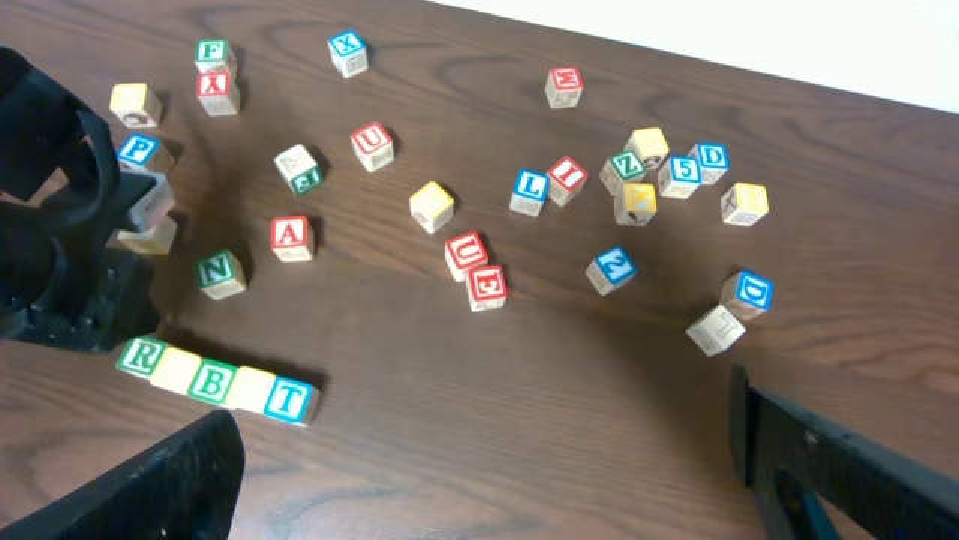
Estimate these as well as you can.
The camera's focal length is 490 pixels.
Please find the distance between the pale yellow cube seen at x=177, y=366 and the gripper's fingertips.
14 in
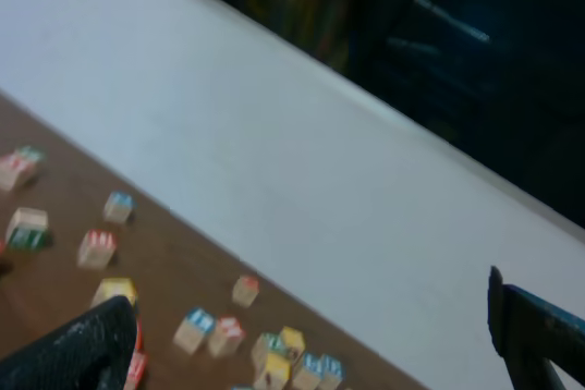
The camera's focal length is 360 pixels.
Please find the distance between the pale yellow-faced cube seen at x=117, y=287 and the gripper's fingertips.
14 in
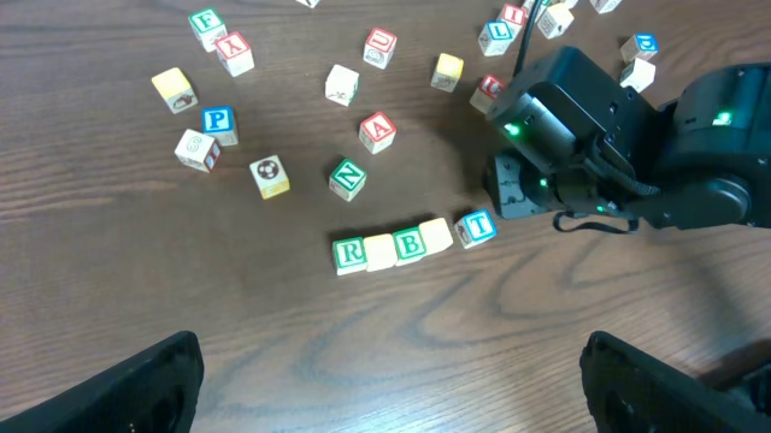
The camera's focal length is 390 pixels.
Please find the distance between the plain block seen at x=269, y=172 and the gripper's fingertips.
13 in
